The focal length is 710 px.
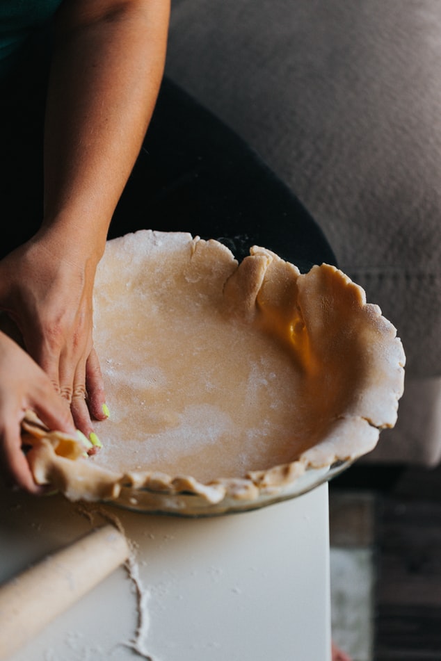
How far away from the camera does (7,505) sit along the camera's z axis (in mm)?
662

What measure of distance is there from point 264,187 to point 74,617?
64cm

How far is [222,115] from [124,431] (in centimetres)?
89

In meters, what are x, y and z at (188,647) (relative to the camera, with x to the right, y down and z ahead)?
(-0.03, 0.25, 0.57)

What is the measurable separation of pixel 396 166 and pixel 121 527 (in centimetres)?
91

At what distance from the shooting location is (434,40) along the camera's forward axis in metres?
1.52

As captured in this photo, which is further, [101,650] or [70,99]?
[70,99]

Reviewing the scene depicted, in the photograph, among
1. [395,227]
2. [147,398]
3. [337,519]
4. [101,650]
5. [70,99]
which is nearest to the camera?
[101,650]

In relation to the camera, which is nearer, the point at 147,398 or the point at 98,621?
the point at 98,621

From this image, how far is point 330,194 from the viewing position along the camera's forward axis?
129 cm

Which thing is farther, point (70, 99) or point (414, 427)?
point (414, 427)

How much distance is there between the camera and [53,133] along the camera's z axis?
91 cm

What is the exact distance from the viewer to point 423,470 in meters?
1.68

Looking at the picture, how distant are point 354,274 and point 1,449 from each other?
0.83 metres

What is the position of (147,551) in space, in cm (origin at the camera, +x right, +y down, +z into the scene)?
(-7, 20, 63)

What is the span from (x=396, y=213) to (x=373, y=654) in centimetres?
83

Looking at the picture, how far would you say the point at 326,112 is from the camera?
137cm

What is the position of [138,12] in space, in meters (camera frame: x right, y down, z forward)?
(-0.11, -0.44, 0.98)

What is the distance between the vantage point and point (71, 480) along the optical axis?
555 millimetres

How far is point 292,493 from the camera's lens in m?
0.61

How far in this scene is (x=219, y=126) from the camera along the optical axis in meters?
1.09

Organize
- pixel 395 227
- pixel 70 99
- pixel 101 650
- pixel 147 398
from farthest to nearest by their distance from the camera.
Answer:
pixel 395 227
pixel 70 99
pixel 147 398
pixel 101 650
